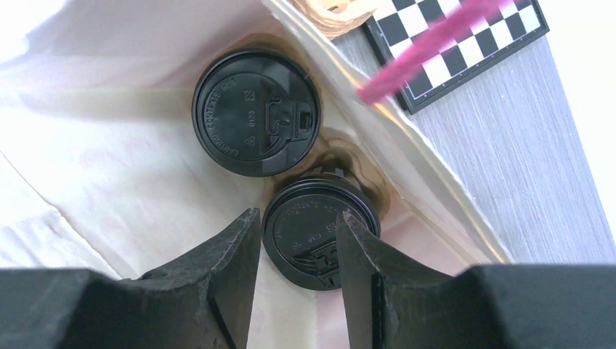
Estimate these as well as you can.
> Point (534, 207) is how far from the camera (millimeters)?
The depth is 484 mm.
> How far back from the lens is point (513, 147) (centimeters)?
47.5 cm.
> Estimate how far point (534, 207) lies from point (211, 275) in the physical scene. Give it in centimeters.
Estimated: 56.0 cm.
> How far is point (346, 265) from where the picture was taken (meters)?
It's 0.115 m away.
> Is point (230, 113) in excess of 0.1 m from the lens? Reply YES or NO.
YES
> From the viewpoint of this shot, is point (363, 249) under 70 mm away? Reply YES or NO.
NO
